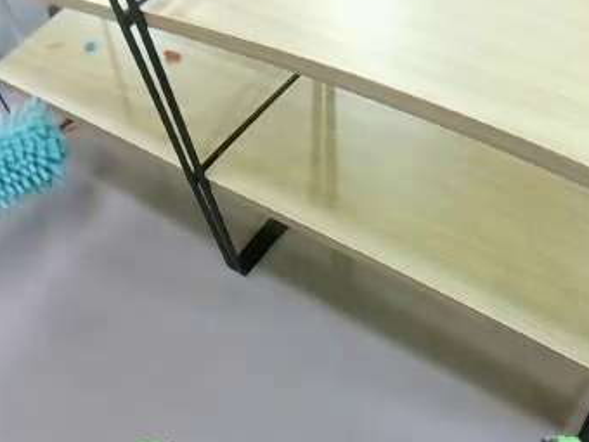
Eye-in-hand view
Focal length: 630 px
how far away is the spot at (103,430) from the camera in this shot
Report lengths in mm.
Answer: 554
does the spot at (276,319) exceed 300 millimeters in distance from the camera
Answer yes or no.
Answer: yes
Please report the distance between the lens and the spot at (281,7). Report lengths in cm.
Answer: 36.4
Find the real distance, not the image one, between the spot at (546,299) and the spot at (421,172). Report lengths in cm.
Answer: 14.3
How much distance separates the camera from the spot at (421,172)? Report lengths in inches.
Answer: 19.3
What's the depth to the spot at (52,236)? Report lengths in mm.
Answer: 713
